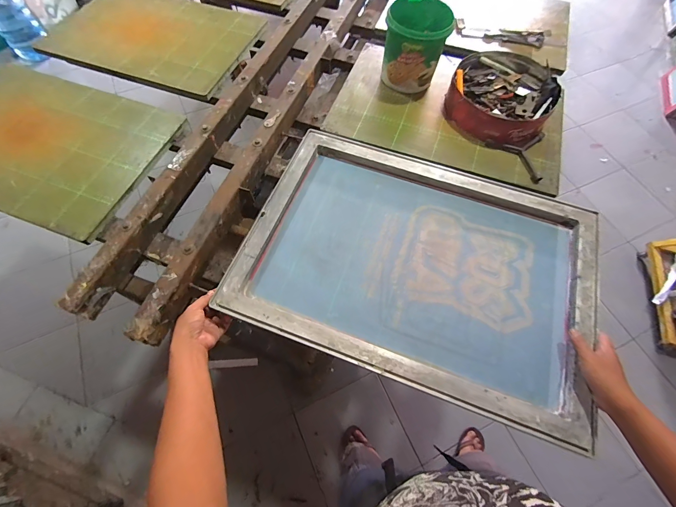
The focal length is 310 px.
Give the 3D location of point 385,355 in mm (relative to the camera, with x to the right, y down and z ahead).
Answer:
(83, 175, 529)

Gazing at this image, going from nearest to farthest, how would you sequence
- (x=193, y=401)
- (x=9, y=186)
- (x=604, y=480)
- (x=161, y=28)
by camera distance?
(x=193, y=401), (x=9, y=186), (x=161, y=28), (x=604, y=480)

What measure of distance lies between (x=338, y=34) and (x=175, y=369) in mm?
997

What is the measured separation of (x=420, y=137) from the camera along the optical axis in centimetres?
79.5

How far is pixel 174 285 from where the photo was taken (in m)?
0.564

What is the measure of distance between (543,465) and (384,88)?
1490mm

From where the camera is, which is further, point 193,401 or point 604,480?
point 604,480

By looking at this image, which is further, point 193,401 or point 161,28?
point 161,28

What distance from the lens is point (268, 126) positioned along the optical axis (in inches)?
29.24

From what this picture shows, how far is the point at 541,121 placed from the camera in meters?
0.756

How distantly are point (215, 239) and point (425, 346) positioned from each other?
46.4 centimetres

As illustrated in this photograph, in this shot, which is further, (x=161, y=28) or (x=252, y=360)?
(x=252, y=360)

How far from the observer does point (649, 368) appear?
138.4 centimetres

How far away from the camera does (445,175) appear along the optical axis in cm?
69.2

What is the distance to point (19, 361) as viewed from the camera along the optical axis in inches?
54.74

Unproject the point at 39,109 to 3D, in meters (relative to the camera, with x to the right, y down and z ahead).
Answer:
(-0.769, -0.370, 0.792)

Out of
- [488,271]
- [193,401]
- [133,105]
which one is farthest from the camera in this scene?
[133,105]

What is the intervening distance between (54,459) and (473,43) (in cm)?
210.9

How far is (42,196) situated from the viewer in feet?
2.225

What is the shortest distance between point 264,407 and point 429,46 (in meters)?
1.375

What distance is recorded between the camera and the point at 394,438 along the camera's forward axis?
4.185ft

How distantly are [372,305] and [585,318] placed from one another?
0.383 m

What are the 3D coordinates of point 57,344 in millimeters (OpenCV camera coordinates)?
(-1317, 429, 1442)
